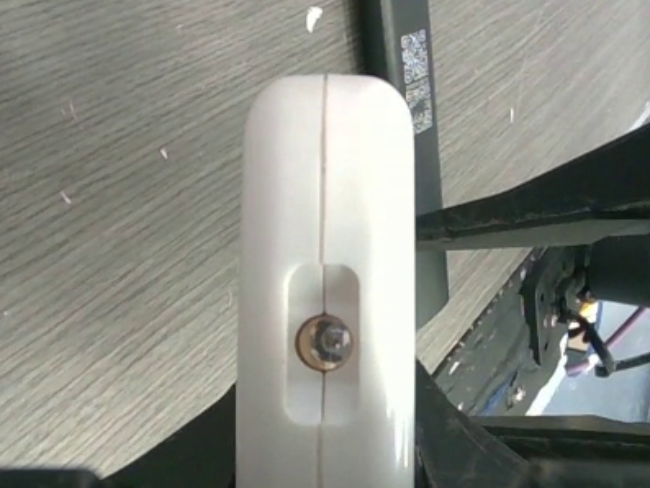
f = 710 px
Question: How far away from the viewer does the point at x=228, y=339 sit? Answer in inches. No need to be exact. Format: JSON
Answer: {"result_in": 10}

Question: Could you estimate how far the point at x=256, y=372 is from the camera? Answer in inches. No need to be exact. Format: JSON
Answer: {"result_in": 3}

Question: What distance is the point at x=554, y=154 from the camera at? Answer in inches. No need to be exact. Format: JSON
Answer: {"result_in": 18}

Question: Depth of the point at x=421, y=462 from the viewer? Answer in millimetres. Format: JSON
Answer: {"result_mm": 83}

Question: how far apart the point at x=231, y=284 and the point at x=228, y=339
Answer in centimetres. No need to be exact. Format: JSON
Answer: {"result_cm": 2}

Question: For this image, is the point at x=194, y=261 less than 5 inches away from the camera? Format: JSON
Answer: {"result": false}

